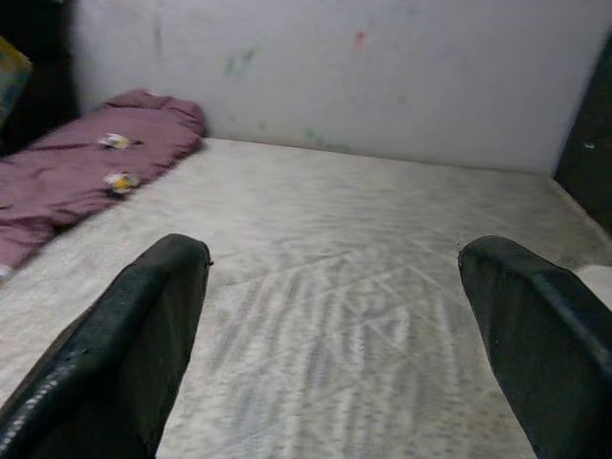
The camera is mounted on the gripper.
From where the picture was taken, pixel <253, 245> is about 86.5 cm away.
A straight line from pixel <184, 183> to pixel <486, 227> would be 83.4 cm long.
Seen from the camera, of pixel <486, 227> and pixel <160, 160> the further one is pixel <160, 160>.
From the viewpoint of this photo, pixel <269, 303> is 70.2 cm away.
